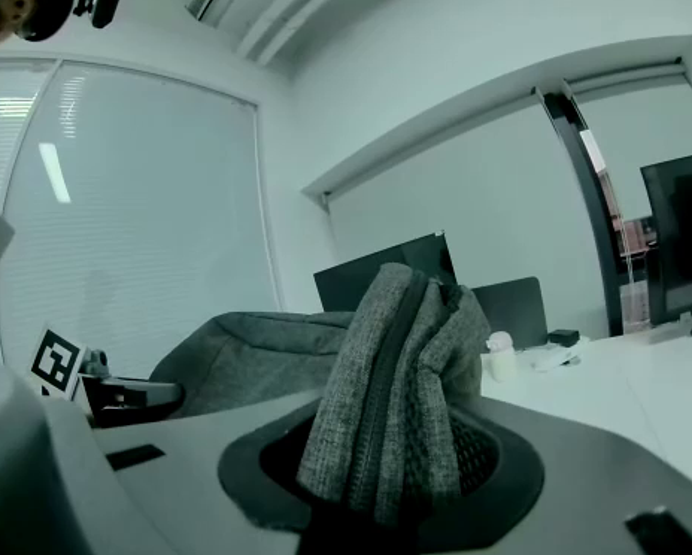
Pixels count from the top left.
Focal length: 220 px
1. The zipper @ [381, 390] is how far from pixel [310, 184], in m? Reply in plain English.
That's roughly 1.373 meters.
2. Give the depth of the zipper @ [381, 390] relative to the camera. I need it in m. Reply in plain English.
Close to 0.078 meters.
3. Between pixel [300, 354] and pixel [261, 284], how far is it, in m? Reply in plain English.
About 0.921 meters, straight-line.
